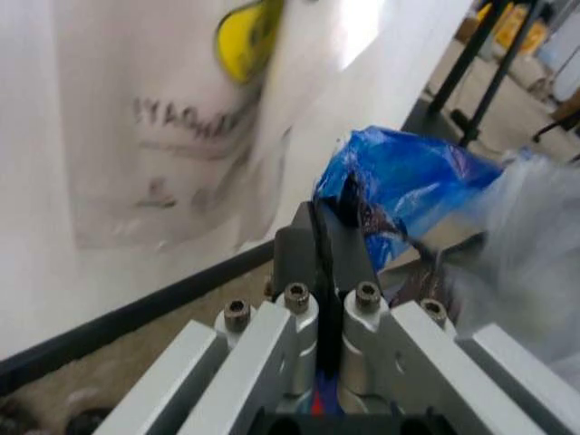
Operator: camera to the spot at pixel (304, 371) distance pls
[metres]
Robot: Estimated at 0.090 m.
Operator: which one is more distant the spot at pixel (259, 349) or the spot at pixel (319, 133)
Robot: The spot at pixel (319, 133), by depth.
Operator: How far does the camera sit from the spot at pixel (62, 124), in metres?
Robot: About 0.212 m from the camera.
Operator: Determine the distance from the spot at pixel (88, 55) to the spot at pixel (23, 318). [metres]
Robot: ~0.243 m
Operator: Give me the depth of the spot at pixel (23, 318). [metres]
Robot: About 0.307 m.
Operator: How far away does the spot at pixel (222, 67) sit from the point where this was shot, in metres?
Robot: About 0.250 m from the camera.
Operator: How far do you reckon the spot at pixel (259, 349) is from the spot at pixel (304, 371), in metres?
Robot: The distance is about 0.026 m.
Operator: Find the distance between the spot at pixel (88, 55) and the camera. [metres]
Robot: Estimated at 0.196 m.
